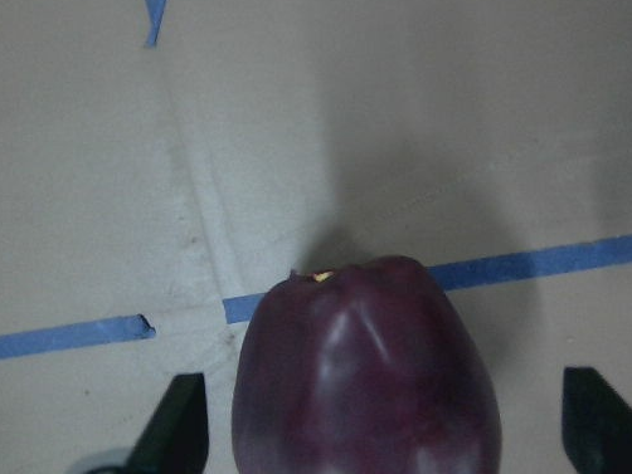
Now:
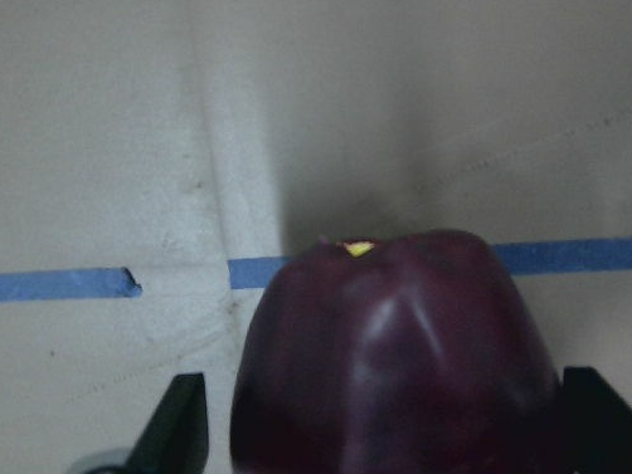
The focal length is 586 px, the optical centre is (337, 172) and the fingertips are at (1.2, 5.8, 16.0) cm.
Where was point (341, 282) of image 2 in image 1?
[307, 303]
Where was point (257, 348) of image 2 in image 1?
[247, 363]
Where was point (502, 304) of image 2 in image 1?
[434, 310]
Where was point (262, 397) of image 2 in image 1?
[252, 402]
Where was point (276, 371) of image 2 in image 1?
[261, 379]
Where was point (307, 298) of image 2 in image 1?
[282, 318]
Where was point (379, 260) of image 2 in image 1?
[335, 284]
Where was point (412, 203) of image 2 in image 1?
[364, 237]
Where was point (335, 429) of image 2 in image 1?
[307, 418]
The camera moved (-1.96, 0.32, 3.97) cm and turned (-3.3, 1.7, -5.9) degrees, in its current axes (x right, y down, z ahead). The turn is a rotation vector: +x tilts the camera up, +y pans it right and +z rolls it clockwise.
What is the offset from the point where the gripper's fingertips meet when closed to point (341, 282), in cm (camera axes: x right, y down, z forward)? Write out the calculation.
In image 1: (307, 303)
Lens distortion: small
Without the rotation = (307, 303) rotated by (3.3, -1.7, 5.9) degrees = (279, 264)
Parallax in x = 279 − 341 = -62 px
Pixels from centre = 279 − 337 = -58 px
Depth = (focal length × move right − pixels from centre × move ahead) / parallax = (586 × (-1.96) − (-58) × 3.97) / (-62) = (-1148.56 − (-230.26)) / (-62) = -918.3 / (-62) = 14.8 cm
Right of the camera = (x − centre x) × depth / focal length = (341 − 337) × 14.8 / 586 = 0.1 cm
Down from the camera = (y − centre y) × depth / focal length = (282 − 172) × 14.8 / 586 = 2.8 cm
From the fingertips = (right, down, depth) − fingertips = (0.1, 2.8, 14.8) − (1.2, 5.8, 16.0) = (-1.1, -3.0, -1.2) cm
Between the fingers? no
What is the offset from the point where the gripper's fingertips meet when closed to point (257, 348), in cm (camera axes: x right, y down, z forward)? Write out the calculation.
In image 1: (247, 363)
Lens distortion: small
Without the rotation = (247, 363) rotated by (3.3, -1.7, 5.9) degrees = (213, 316)
Parallax in x = 213 − 257 = -44 px
Pixels from centre = 213 − 337 = -124 px
Depth = (focal length × move right − pixels from centre × move ahead) / parallax = (586 × (-1.96) − (-124) × 3.97) / (-44) = (-1148.56 − (-492.28)) / (-44) = -656.28 / (-44) = 14.9 cm
Right of the camera = (x − centre x) × depth / focal length = (257 − 337) × 14.9 / 586 = -2.0 cm
Down from the camera = (y − centre y) × depth / focal length = (348 − 172) × 14.9 / 586 = 4.5 cm
From the fingertips = (right, down, depth) − fingertips = (-2.0, 4.5, 14.9) − (1.2, 5.8, 16.0) = (-3.2, -1.3, -1.1) cm
Between the fingers? maybe
